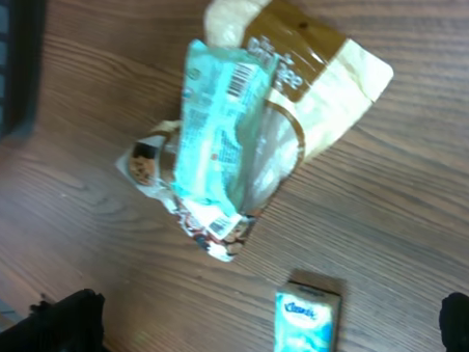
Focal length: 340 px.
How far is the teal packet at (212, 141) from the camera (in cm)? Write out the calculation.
Actual size ≈ 12.6 cm
Endpoints: (197, 205), (234, 49)
Apparent size = √((234 - 197)² + (205 - 49)²) = 160 px
Depth = focal length · actual size / apparent size = 340 · 12.6 / 160 = 26.8 cm
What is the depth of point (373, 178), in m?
0.267
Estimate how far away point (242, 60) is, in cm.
24.9
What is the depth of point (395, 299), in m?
0.271
